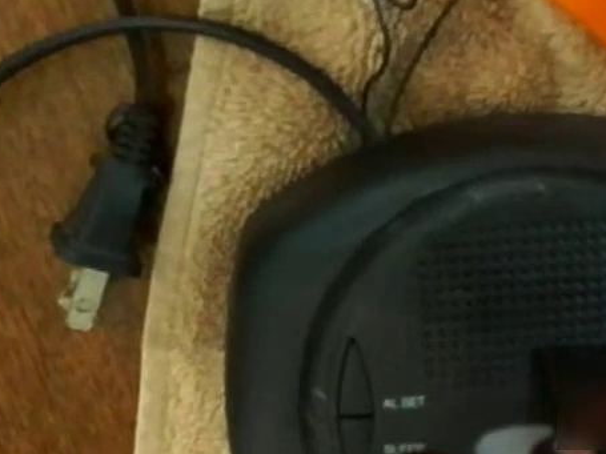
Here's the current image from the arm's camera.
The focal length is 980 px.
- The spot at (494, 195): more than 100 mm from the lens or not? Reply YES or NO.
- YES
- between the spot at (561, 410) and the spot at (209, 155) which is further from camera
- the spot at (209, 155)
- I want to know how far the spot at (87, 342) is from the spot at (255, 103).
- about 76 mm
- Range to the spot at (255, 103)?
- about 228 mm
